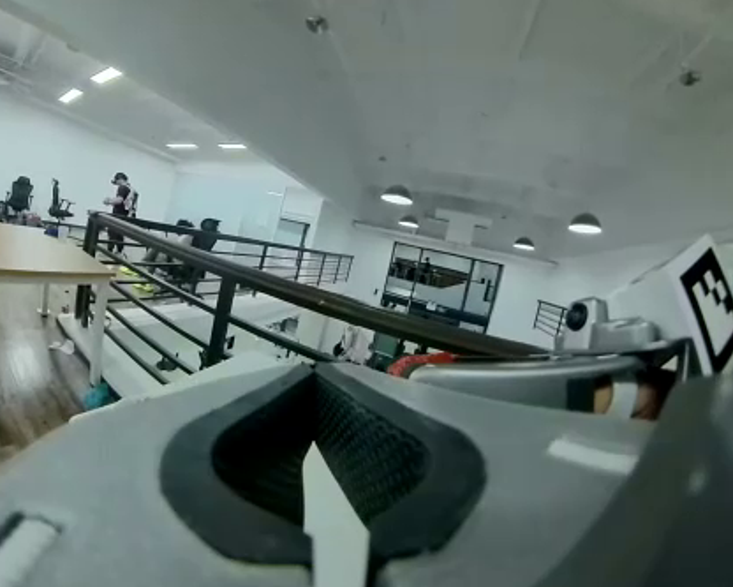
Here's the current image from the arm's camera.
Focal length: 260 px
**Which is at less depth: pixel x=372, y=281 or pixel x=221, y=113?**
Looks like pixel x=221, y=113.

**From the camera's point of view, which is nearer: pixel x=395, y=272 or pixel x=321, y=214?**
Pixel x=321, y=214, it seems.

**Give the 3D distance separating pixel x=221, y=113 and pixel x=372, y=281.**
That's roughly 24.2 ft.

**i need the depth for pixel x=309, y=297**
The camera is 3.1 ft from pixel x=309, y=297.

